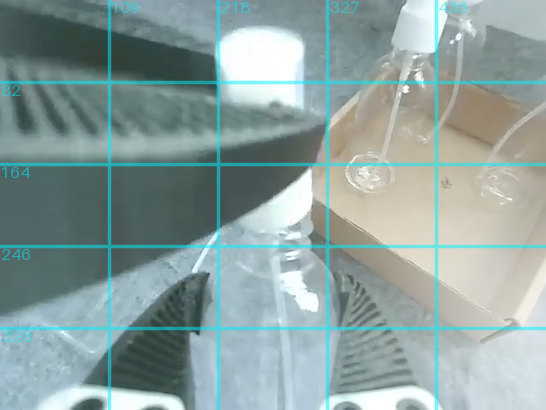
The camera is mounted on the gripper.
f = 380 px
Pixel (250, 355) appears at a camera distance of 4.5 in.
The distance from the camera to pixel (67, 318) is 8.9 in.
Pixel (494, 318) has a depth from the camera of 7.4 in.
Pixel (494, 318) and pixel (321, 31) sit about 12.4 in from each other.
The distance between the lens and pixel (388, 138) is 9.0 in.
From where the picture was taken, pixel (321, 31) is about 15.5 in away.
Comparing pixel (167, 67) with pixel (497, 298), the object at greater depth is pixel (497, 298).
